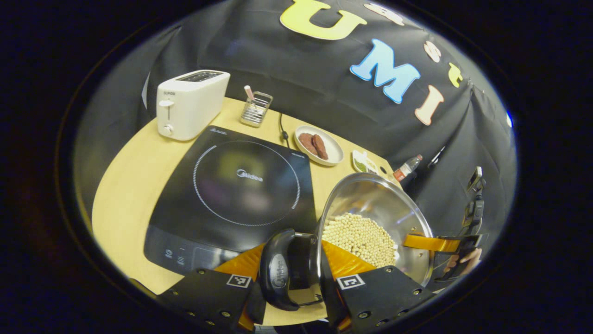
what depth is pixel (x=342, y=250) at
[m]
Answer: Roughly 0.102 m from the viewpoint.
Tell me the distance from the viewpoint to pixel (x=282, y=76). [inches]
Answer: Roughly 19.4 in.
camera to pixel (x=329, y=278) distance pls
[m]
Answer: Its depth is about 0.066 m.
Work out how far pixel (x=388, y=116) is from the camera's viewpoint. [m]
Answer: About 0.639 m from the camera.
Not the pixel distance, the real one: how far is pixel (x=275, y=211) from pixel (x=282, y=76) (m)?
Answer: 0.577 m
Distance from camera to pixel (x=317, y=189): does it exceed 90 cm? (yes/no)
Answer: no
